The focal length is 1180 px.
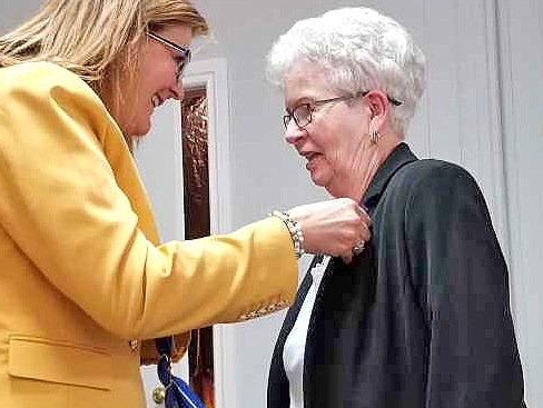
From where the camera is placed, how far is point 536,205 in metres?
2.05

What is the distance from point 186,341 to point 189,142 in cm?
32

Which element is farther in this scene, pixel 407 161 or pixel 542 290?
pixel 542 290

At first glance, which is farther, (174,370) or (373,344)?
(174,370)

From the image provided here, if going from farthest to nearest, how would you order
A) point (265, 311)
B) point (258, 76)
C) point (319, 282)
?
point (258, 76) > point (319, 282) > point (265, 311)

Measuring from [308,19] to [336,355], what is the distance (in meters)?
0.53

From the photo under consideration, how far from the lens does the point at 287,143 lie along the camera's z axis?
176cm

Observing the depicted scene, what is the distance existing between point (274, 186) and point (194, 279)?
2.12 feet

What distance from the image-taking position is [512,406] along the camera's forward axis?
4.57ft

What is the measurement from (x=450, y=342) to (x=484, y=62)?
3.09ft

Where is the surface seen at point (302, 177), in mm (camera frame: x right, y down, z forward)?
(47, -41, 1821)

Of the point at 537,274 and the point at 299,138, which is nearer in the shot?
the point at 299,138

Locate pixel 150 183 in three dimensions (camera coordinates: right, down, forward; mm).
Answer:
(-178, -30, 1744)

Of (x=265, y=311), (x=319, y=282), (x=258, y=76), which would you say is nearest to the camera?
(x=265, y=311)

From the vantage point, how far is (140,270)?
1.19 m

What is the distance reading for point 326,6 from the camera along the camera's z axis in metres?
1.94

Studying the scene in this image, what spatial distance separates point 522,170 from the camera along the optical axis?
2.02 m

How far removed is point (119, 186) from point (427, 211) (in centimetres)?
39

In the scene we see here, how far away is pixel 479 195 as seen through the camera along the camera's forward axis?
148cm

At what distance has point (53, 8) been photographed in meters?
1.43

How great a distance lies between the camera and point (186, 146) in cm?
176

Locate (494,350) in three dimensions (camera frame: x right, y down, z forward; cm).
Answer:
(26, 17, 139)

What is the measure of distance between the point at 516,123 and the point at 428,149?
240mm
